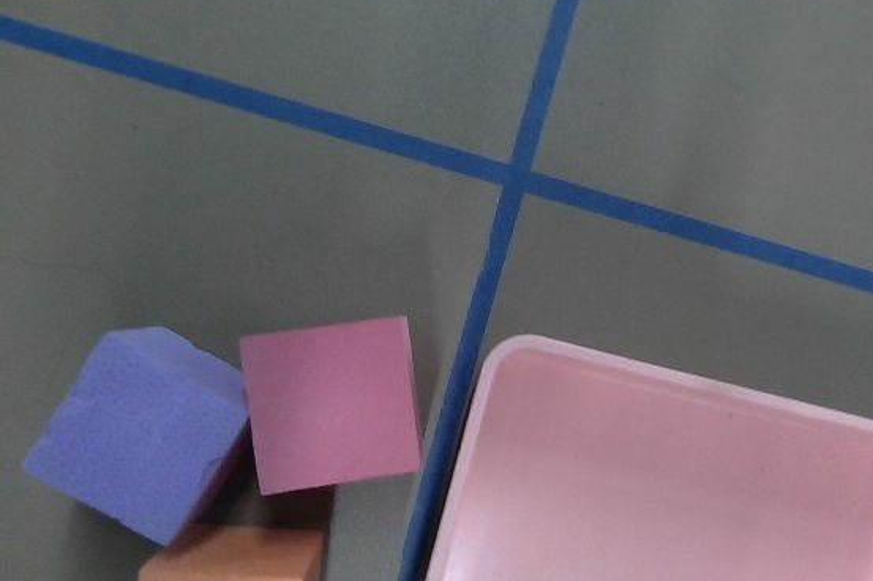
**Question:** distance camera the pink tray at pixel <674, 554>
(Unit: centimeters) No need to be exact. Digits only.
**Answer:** 34

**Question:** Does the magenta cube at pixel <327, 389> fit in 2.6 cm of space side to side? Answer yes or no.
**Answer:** no

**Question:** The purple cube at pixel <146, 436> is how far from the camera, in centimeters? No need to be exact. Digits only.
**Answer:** 26

